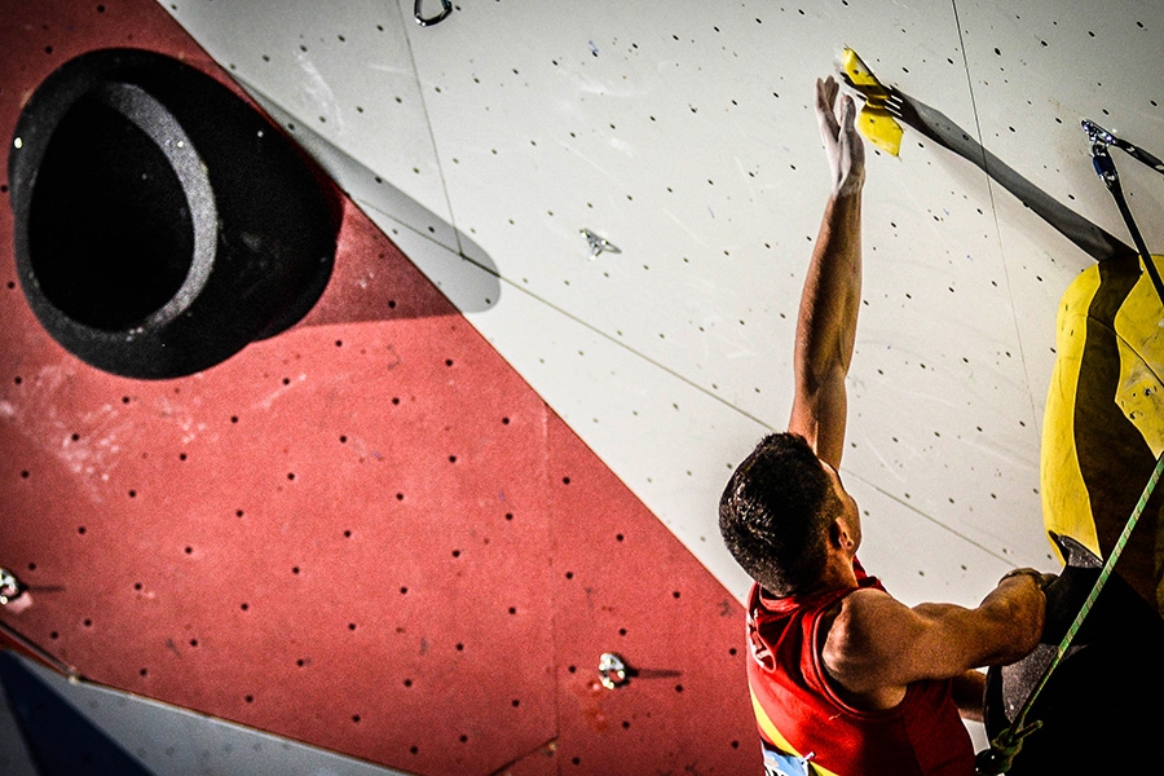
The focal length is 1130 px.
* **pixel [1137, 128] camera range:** 181 cm
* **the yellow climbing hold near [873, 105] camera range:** 194 cm
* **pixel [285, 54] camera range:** 226 cm
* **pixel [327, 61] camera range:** 225 cm
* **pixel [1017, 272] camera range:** 193 cm
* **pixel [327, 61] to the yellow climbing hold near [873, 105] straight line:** 106 cm
